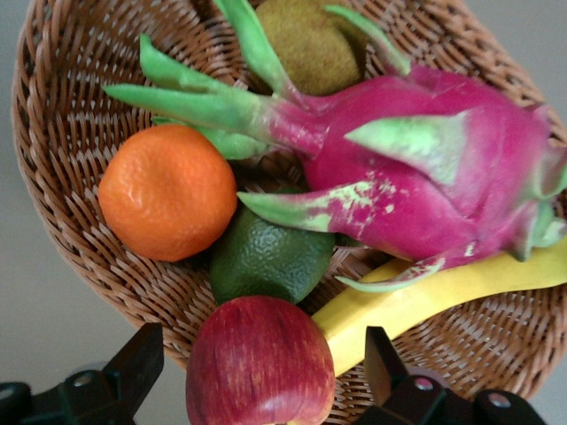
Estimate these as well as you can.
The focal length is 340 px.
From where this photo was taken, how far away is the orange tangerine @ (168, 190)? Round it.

I'd say 15 centimetres.

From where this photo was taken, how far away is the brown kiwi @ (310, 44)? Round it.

I'd say 17 centimetres.

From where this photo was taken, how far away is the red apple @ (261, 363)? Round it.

I'd say 14 centimetres.

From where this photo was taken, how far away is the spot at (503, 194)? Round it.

I'd say 14 centimetres.

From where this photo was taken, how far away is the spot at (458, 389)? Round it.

I'd say 23 centimetres.

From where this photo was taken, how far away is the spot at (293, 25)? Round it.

I'd say 17 centimetres.

